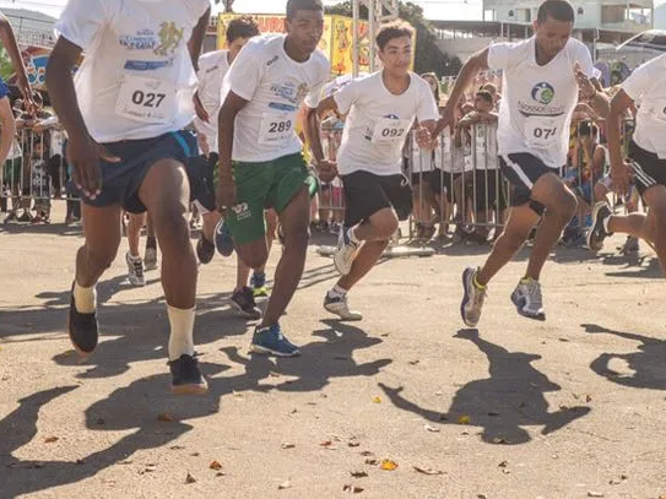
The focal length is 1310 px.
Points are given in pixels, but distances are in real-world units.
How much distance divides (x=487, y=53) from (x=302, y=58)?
135 cm

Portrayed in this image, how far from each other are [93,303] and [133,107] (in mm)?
996

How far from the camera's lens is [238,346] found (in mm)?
7198

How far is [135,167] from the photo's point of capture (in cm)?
562

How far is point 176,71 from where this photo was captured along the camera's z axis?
569cm

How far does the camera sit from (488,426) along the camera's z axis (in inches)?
202

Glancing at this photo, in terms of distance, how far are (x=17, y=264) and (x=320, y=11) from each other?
5.88 metres

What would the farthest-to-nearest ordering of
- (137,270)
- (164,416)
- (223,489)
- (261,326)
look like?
(137,270)
(261,326)
(164,416)
(223,489)

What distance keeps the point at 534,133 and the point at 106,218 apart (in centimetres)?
308

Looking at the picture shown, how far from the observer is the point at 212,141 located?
9700 millimetres

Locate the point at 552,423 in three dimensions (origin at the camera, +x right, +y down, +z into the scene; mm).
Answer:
(865, 683, 5194)

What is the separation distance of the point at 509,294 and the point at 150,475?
219 inches

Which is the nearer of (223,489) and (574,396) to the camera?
(223,489)

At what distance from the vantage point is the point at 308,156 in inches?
336

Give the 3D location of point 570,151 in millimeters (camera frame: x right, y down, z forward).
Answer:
(2698, -1113, 14741)

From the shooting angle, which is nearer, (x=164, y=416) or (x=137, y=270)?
(x=164, y=416)

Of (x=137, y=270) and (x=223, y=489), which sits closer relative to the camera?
(x=223, y=489)

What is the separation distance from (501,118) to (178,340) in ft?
10.7

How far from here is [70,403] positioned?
18.1 ft

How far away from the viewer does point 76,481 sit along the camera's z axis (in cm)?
424

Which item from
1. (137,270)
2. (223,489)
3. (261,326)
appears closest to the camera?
(223,489)

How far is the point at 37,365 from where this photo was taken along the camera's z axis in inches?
253

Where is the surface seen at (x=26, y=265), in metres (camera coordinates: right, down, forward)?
(-2.78, 0.14, 11.97)
